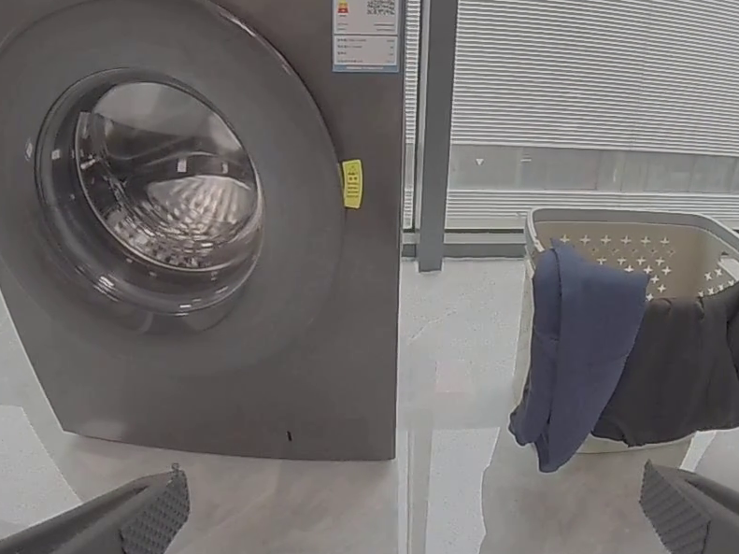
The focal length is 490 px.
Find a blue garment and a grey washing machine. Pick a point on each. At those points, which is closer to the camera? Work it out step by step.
Blue garment: pixel (583, 305), depth ≈ 56.9 cm
Grey washing machine: pixel (172, 36), depth ≈ 44.6 cm
Depths: 44.6 < 56.9
Answer: grey washing machine
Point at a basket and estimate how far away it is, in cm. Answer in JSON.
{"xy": [689, 256], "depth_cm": 83.3}
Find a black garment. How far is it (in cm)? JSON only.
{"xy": [714, 355], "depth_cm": 59.8}
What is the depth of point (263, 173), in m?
0.499
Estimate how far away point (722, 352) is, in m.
0.599
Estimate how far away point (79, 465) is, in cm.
67.8
